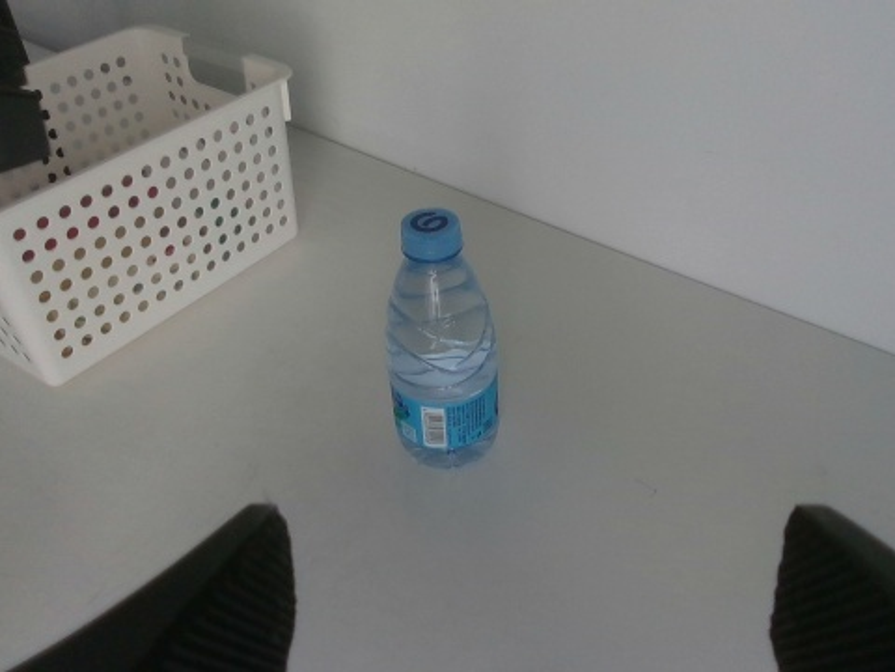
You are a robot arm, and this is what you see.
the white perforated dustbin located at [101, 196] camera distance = 542 mm.
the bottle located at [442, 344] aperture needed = 63 mm.
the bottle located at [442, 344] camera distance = 460 mm.
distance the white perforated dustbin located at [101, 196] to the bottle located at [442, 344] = 254 mm.
